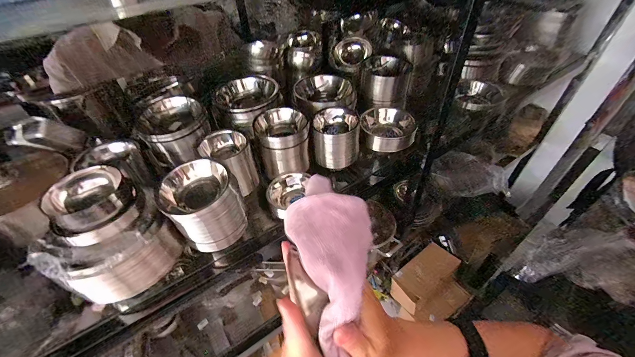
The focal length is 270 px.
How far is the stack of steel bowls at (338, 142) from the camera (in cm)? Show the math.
Opposite edges: (335, 107), (335, 170)
Actual span ≈ 16.5 cm
Span in pixels = 170 - 107 = 63 px
Distance = focal length · actual span / span in pixels = 270 · 16.5 / 63 = 70.7 cm
